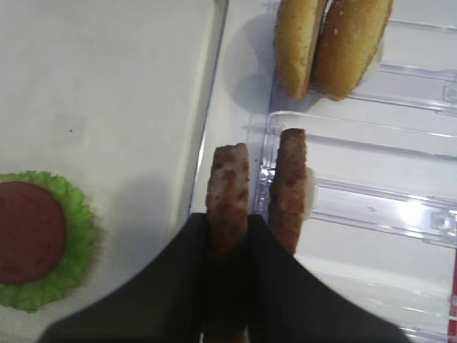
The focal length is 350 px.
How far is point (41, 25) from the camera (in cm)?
33.6
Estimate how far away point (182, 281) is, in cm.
7.5
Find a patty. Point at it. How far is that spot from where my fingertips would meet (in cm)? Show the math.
Where the fingertips would meet: pixel (229, 232), depth ≈ 12.2 cm
Patty: pixel (32, 219), depth ≈ 28.1 cm
Forward = object depth − fingertip depth = 28.1 − 12.2 = 15.9 cm
Right of the fingertips ≈ -15.8 cm
Down from the fingertips ≈ 2.2 cm
Straight-line distance = √(forward² + right² + down²) = √(15.9² + (-15.8)² + 2.2²) = 22.5 cm
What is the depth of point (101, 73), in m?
0.326
